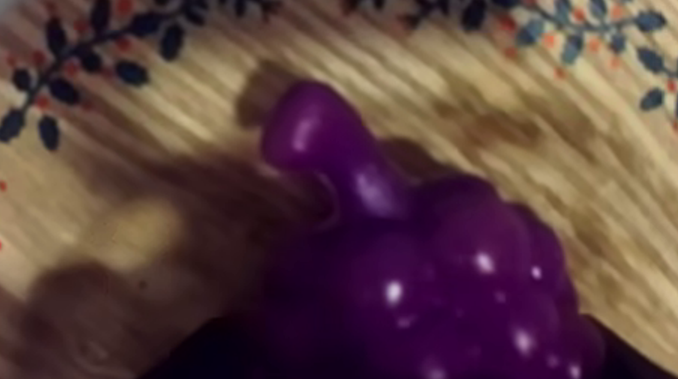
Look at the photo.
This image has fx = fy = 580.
[request] What's the camera depth reading for the grapes at (437, 295)?
[reply] 0.090 m.
[request] am i right that the spot at pixel (275, 5) is further from camera than the spot at pixel (527, 228)
Answer yes or no.
[reply] Yes.
[request] Could you check if the spot at pixel (539, 41) is closer to the camera than 0.055 m? Answer yes or no.
[reply] No.
[request] the depth at the spot at pixel (227, 21)?
[reply] 0.120 m.
[request] What's the depth of the spot at pixel (305, 132) in this frame?
[reply] 0.093 m.
[request] I need the actual distance from the grapes at (437, 295) to the spot at pixel (527, 228), not the on-screen one.
[reply] 0.021 m.
[request] Given 0.09 m, is the spot at pixel (125, 47) nearer the camera than that? Answer yes or no.
[reply] No.
